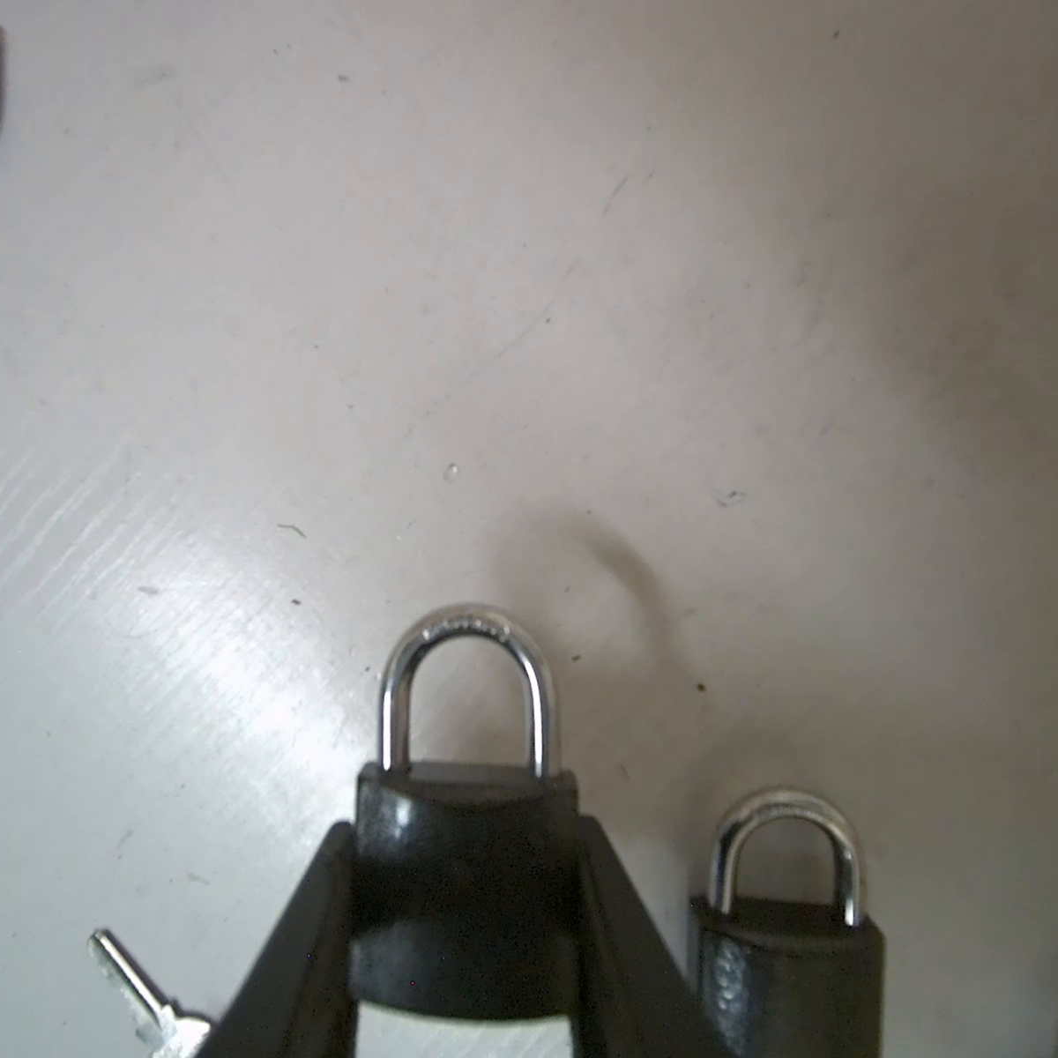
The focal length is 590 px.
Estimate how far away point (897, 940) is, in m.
0.114
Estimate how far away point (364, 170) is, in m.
0.120
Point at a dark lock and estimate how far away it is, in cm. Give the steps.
Location: (465, 875)
Edge pixels: (356, 811), (577, 813)
Apparent size = √((577 - 356)² + (813 - 811)²) = 221 px
Physical size ≈ 3.1 cm
Distance = focal length × physical size / apparent size = 590 × 3.1 / 221 = 8.3 cm
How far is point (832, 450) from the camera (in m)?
0.113
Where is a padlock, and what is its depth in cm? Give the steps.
Location: (788, 960)
Edge pixels: (696, 923), (872, 923)
Apparent size = 872 - 696 = 176 px
Physical size ≈ 3.2 cm
Distance = focal length × physical size / apparent size = 590 × 3.2 / 176 = 10.7 cm
